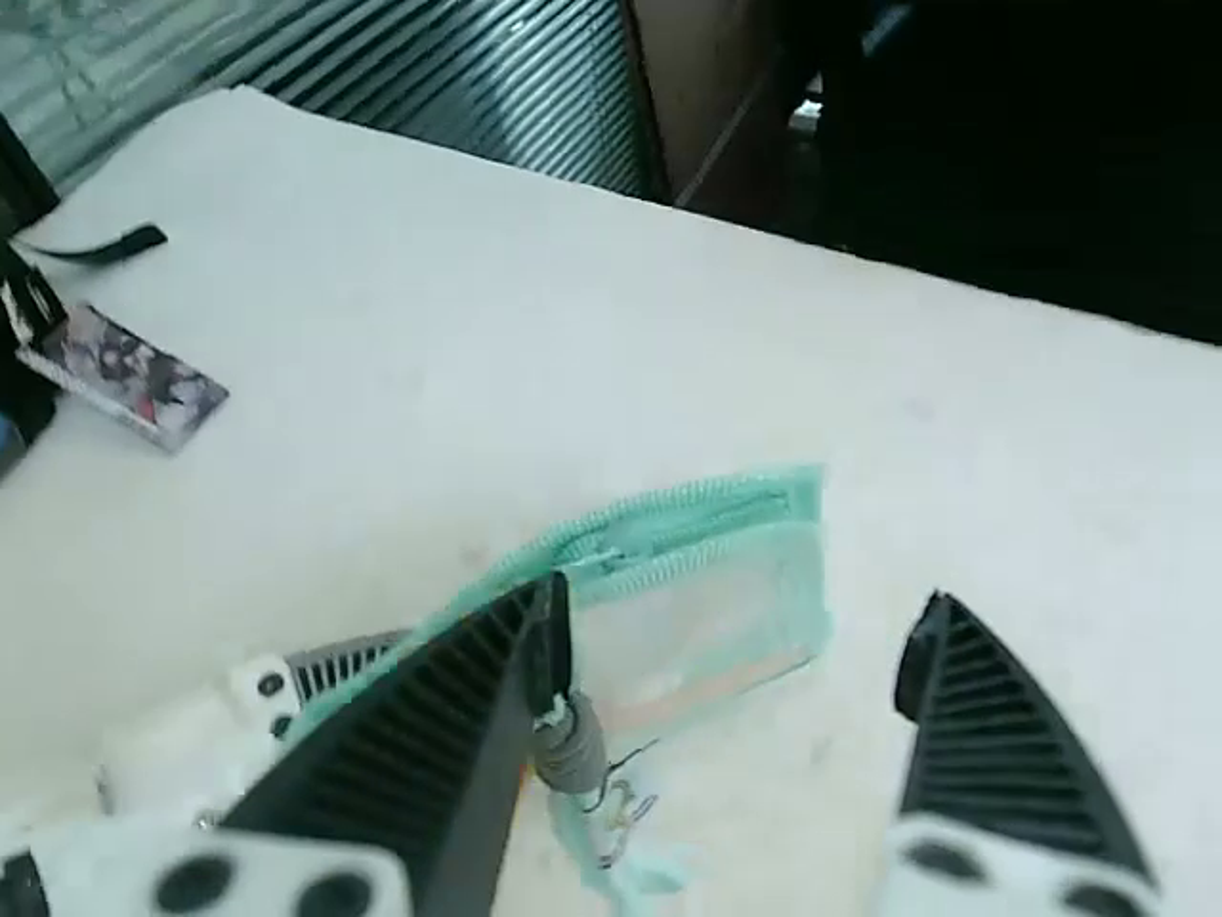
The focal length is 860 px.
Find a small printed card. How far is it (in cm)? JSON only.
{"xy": [125, 373], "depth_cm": 49.7}
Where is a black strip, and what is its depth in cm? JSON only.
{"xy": [138, 241], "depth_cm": 61.2}
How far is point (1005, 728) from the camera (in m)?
0.099
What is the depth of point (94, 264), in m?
0.615
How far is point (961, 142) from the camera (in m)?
0.683
